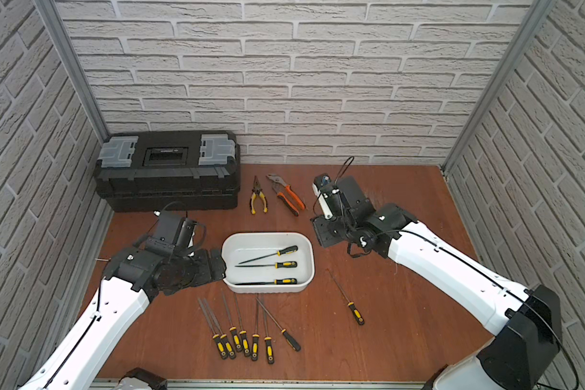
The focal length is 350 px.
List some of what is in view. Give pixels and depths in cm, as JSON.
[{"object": "black handled round file", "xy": [294, 344], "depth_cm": 83.9}, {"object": "flat file", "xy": [218, 339], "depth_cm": 85.0}, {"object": "yellow handled pliers", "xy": [256, 190], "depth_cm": 114.4}, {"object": "orange handled pliers", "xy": [285, 192], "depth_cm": 114.5}, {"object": "black plastic toolbox", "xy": [199, 169], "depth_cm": 97.9}]
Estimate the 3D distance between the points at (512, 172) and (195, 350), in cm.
96.1
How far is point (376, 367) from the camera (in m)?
0.821
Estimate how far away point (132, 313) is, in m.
0.487
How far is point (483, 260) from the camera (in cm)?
105.4
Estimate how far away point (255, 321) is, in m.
0.887
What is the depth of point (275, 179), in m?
1.178
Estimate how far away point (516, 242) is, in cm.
92.9
